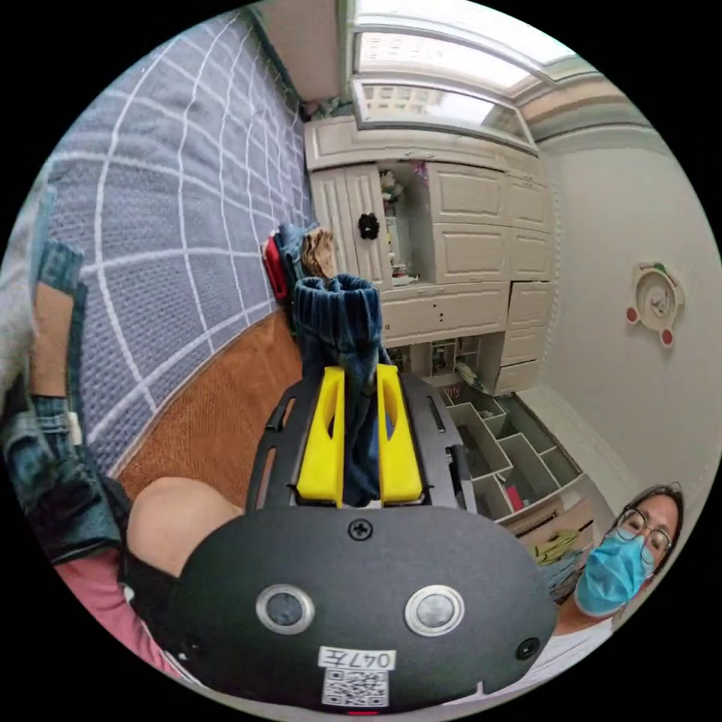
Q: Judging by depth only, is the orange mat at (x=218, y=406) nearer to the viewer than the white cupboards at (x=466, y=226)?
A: yep
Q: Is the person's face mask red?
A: No, it's light blue.
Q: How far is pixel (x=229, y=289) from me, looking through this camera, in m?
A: 0.60 metres
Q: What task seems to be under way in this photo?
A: Someone seems to be using a gripper to handle and sort clothes on a bed.
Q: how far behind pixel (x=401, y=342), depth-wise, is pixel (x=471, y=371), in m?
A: 0.96 metres
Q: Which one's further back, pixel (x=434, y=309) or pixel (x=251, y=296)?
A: pixel (x=434, y=309)
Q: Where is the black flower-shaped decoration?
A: It is on the front of a white cupboard door.
